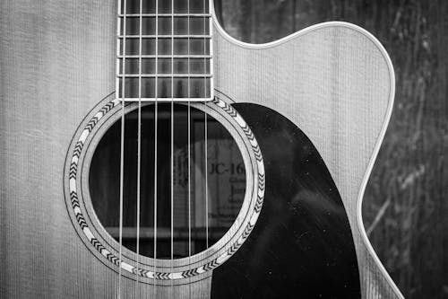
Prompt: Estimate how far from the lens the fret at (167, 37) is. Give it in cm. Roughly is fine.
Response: 42 centimeters

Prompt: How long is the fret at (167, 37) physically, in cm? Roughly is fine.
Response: 6 centimeters

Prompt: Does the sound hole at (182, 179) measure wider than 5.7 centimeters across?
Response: yes

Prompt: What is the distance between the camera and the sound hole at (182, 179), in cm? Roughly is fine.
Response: 42 centimeters

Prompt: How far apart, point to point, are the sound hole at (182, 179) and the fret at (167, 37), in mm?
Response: 89 millimeters

